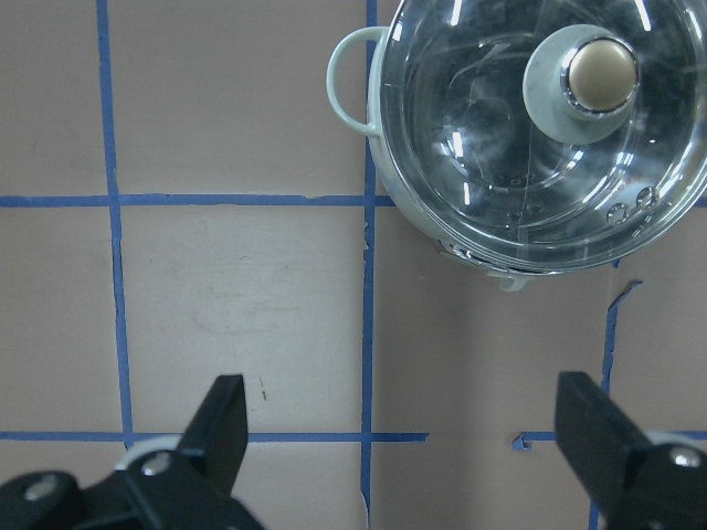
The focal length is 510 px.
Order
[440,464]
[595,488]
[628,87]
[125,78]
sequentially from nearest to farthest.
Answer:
[595,488] < [628,87] < [125,78] < [440,464]

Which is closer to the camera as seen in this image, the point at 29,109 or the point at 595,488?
the point at 595,488

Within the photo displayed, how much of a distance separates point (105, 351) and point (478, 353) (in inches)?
14.29

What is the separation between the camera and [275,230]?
19.20 inches

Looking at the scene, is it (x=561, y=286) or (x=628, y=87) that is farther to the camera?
(x=561, y=286)

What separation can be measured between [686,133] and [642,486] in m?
0.33

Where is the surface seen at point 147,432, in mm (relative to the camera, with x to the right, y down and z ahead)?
(-207, 166, 502)

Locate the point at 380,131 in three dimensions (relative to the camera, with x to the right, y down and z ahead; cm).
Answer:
(1.5, -8.9, 34.2)

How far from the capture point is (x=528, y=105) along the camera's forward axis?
31.0cm

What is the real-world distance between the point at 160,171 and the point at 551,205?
0.35 m

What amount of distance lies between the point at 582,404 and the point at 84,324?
19.13 inches

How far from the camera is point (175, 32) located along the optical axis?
18.59 inches

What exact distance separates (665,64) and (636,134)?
47mm

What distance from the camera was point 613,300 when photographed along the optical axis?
1.633 ft

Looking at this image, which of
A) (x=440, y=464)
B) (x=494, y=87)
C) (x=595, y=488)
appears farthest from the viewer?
(x=440, y=464)

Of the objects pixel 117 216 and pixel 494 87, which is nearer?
pixel 494 87

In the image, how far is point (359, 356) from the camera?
19.62 inches

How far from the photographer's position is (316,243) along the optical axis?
48.9 cm

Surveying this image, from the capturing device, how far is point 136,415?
0.50m

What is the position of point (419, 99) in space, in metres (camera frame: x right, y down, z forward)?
(0.041, -0.110, 0.342)

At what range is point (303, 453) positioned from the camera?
505mm

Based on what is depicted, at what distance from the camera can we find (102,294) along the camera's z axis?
0.49 metres

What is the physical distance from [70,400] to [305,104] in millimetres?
367
